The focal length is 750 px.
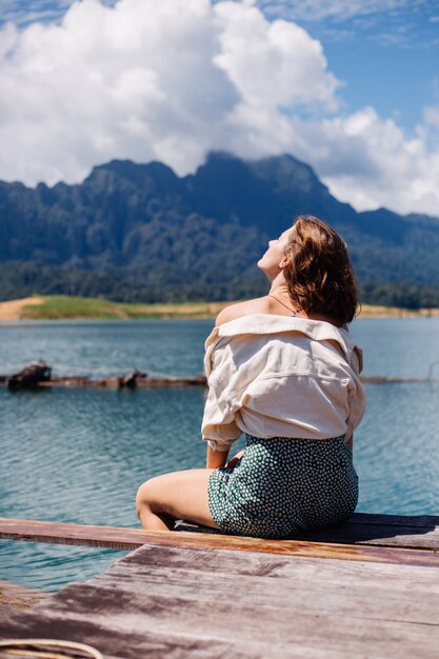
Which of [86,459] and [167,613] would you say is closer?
[167,613]

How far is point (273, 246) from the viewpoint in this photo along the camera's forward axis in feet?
13.4

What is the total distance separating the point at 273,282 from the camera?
14.0 ft

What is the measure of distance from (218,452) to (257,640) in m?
1.90

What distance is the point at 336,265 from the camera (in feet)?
12.8

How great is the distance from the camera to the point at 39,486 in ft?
50.1

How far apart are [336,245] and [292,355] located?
617 mm

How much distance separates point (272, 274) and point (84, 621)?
2.36 metres

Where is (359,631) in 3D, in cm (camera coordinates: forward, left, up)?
(231, -43, -93)

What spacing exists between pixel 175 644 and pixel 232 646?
0.17 m

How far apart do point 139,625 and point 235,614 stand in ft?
1.04

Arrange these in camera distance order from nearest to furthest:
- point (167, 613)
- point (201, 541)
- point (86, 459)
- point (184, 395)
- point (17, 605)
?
point (167, 613), point (201, 541), point (17, 605), point (86, 459), point (184, 395)

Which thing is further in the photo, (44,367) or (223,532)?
(44,367)

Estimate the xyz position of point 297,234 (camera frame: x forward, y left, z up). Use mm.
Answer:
(3912, -405, 496)

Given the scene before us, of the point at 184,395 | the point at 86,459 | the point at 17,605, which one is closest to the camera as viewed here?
the point at 17,605

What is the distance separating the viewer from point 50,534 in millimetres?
3926

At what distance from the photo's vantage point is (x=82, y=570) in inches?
390

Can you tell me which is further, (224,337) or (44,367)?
(44,367)

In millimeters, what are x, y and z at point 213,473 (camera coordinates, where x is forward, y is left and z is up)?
(3990, 34, -763)

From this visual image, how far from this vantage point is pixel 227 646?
7.18 feet

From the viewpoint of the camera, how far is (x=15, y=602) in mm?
6602

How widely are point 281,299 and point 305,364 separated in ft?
1.41

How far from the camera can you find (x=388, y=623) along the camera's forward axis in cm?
238
